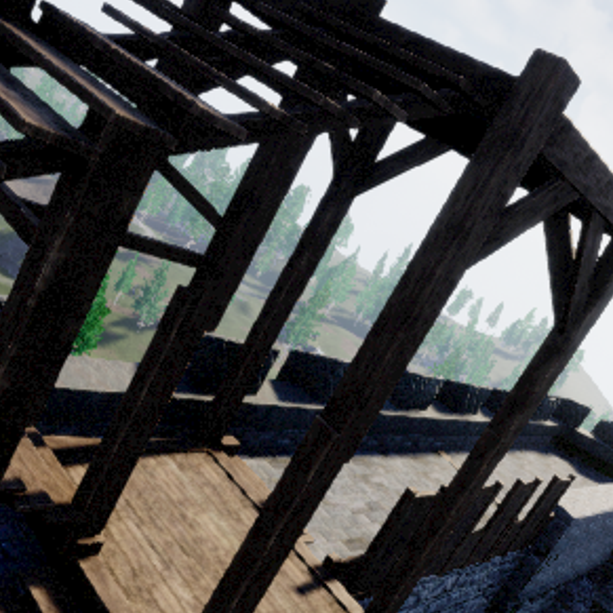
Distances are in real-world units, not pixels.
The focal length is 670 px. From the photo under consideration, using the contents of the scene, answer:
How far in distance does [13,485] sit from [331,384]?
26.1 ft

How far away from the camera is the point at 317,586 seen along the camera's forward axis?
8.43 metres

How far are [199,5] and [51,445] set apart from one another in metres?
5.29

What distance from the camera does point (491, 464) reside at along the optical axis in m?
7.33

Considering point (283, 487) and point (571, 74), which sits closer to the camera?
point (571, 74)

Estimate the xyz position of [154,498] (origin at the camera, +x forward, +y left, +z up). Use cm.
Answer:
(864, 186, -246)

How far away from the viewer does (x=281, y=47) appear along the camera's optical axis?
15.1 ft

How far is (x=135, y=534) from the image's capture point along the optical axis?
25.7 ft

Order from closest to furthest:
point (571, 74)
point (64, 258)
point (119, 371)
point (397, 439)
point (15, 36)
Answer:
point (64, 258) → point (15, 36) → point (571, 74) → point (119, 371) → point (397, 439)

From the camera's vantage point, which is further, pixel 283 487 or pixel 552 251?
pixel 552 251

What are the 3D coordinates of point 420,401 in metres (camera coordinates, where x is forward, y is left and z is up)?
(16.21, -2.86, -2.38)

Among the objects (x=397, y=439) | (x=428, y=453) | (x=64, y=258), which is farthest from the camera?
(x=428, y=453)

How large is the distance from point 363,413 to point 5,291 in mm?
85598

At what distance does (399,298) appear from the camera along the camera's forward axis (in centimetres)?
486

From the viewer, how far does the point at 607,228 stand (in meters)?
6.55

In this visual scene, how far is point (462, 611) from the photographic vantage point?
14.7m

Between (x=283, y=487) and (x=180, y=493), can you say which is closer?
(x=283, y=487)

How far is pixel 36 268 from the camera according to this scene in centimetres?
346

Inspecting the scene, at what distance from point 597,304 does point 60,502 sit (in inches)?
230

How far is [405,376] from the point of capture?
15.7 m

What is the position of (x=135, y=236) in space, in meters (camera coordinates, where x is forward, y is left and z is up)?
(5.67, 1.30, 0.51)

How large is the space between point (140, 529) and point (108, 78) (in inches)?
218

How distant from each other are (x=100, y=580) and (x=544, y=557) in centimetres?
1192
